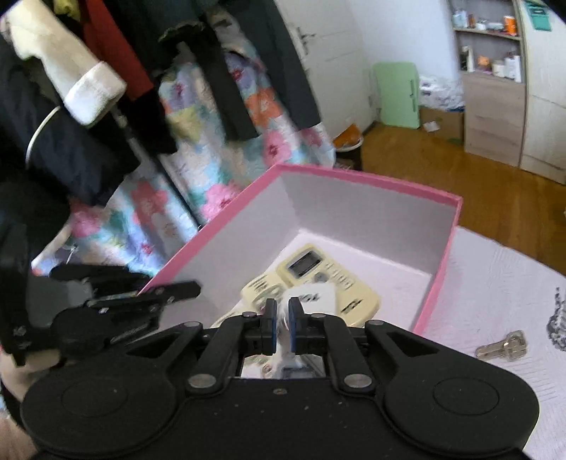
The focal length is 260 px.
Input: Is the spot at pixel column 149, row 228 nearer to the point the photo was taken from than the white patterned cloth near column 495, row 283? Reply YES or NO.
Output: NO
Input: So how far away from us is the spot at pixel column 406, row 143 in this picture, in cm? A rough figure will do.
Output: 177 centimetres
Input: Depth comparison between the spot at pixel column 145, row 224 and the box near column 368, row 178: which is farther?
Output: the spot at pixel column 145, row 224
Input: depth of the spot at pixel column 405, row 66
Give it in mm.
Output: 1565 millimetres
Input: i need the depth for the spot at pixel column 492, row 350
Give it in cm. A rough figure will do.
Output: 16 centimetres
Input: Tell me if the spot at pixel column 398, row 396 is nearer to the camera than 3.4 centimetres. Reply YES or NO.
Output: NO
